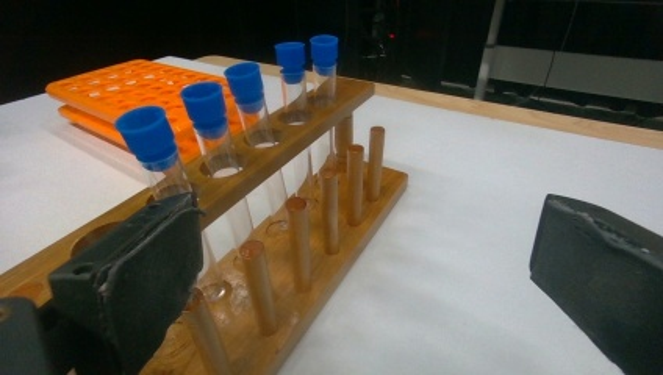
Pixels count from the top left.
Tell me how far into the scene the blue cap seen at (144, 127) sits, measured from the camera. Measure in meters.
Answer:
0.116 meters
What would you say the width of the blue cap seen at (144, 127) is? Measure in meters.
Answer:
0.014 meters
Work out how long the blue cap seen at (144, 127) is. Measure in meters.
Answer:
0.022 meters
